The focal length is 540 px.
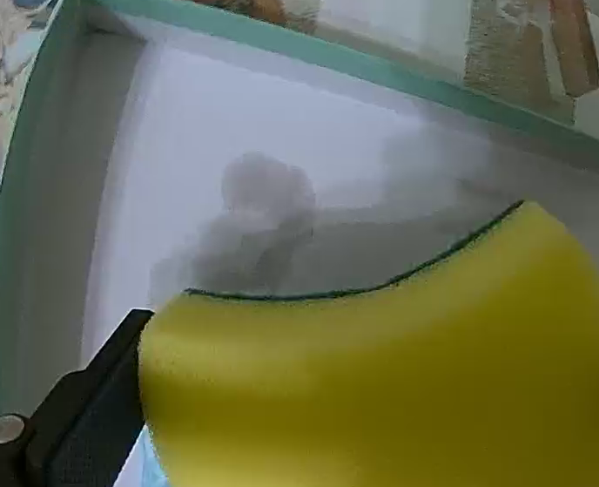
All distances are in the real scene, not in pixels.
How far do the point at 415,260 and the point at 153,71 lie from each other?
0.105 metres

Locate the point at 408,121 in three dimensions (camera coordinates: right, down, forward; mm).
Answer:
(37, -42, 177)

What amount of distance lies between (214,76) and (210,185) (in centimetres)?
3.3

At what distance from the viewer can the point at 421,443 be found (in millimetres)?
88

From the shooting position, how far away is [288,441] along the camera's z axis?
9.1 centimetres

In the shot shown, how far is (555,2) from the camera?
20.4 centimetres

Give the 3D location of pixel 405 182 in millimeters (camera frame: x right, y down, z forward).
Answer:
(36, -20, 178)

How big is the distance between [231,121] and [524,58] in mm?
127

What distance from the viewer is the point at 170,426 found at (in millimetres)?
98

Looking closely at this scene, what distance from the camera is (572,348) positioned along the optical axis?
0.291 ft

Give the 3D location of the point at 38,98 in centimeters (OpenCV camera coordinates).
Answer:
(-6.8, -3.4, 12.2)

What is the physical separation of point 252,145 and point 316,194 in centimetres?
2.6

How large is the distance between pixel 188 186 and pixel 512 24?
0.483 ft

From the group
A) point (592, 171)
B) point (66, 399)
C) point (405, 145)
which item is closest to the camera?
point (66, 399)

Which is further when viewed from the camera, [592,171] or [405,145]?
[592,171]

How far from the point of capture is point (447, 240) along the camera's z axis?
184 millimetres

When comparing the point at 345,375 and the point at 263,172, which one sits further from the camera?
the point at 263,172

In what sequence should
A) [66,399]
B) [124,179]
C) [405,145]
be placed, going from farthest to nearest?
[405,145], [124,179], [66,399]

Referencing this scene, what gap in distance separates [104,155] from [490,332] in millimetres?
114

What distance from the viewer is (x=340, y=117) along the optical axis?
0.557 feet

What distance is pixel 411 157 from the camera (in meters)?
0.178

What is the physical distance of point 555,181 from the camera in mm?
198
